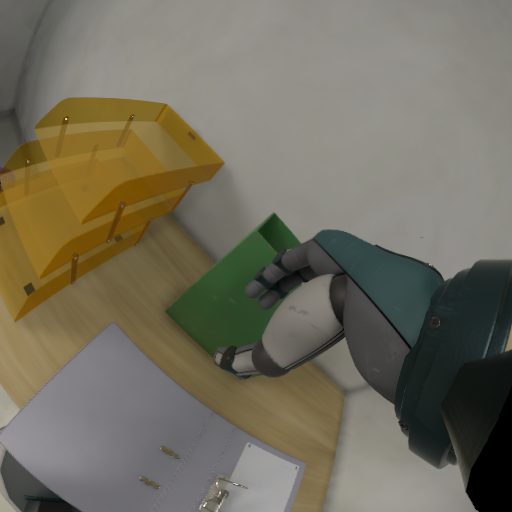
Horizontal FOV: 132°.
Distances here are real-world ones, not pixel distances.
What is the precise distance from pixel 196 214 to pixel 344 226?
0.401m

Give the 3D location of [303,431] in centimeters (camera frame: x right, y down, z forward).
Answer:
(14.2, 52.6, 51.3)

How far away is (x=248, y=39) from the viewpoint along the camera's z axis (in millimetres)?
349

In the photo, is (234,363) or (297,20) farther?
(297,20)

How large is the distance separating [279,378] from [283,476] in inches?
11.80

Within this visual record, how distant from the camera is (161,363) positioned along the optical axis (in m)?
0.391

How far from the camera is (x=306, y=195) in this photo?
1.612 feet

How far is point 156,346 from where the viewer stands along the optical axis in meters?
0.405

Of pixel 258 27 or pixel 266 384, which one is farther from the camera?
pixel 266 384

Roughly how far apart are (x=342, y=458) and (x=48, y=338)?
885 mm

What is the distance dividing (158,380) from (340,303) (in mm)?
428

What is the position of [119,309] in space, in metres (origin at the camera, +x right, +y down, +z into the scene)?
(-0.280, 0.110, 0.390)

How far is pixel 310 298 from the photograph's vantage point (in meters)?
0.084

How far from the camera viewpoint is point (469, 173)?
1.041 feet

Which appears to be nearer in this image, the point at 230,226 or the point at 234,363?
the point at 234,363

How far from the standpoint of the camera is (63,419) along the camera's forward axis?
0.193 meters

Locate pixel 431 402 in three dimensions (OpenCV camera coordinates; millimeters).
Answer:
(37, 31, 30)

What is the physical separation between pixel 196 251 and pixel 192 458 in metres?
0.537

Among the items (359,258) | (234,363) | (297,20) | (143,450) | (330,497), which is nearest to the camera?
(359,258)

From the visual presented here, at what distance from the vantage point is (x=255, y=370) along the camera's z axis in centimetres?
10.7

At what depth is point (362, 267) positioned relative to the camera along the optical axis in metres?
0.075

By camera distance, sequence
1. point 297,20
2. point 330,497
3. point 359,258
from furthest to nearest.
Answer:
point 330,497 > point 297,20 > point 359,258

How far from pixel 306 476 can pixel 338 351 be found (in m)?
0.432
